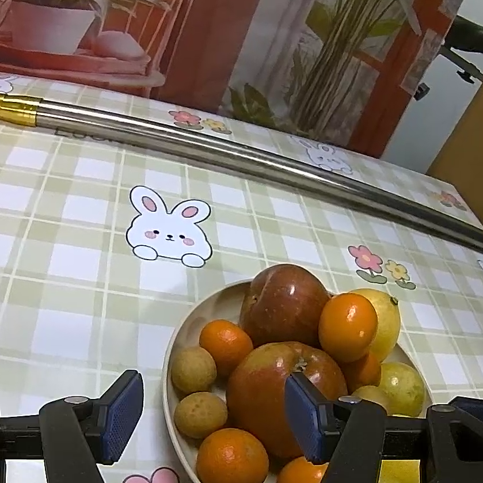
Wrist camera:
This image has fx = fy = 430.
Prompt: A scanner reads this picture one horizontal line at a time, beginning with the top line. Which of the tan fruit at 192,371 or the orange at 231,467 does it reach first?
Response: the tan fruit

Prompt: Scrolling through this picture from its upper end, which of the orange at 231,467 or the large reddish-brown fruit at 256,383 do you come across first?
Response: the large reddish-brown fruit

